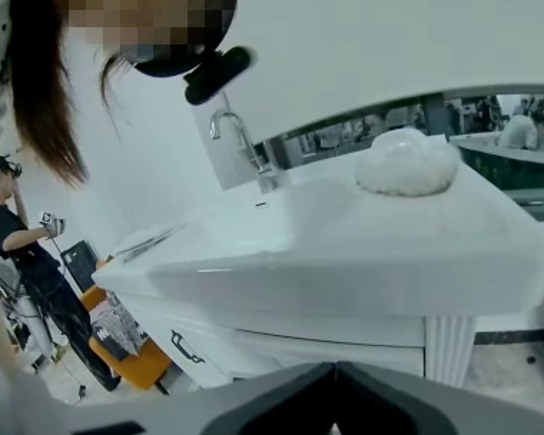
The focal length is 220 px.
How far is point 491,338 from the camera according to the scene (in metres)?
0.456

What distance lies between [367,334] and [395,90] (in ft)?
2.306

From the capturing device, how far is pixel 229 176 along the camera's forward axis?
915mm

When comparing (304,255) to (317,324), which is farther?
(317,324)

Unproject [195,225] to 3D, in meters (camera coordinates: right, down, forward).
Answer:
(-0.274, 0.024, 0.791)

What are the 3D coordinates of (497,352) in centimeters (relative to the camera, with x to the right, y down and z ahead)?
(83.3, 50.5, 41.9)

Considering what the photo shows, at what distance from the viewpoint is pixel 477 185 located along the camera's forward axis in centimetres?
16.5

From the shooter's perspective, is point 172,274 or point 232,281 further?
point 172,274

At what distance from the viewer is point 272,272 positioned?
0.164 meters

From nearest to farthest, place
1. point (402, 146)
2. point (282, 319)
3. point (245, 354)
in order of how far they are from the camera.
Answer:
1. point (282, 319)
2. point (402, 146)
3. point (245, 354)

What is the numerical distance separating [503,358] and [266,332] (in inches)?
36.60

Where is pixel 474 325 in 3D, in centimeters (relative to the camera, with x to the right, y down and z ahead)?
(17.5, 9.3, 11.9)

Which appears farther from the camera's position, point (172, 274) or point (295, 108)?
point (295, 108)

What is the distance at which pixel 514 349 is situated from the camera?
0.378m

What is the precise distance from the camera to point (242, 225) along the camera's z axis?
62.9 cm

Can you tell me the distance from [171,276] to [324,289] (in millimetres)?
207

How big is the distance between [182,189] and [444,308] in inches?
41.85

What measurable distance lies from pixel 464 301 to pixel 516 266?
3.7 centimetres

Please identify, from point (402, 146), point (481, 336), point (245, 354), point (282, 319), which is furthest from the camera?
point (481, 336)

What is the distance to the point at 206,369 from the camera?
587 millimetres

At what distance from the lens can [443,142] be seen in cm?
38.3

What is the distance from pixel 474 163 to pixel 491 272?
4.694 feet

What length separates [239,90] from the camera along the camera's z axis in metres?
0.861
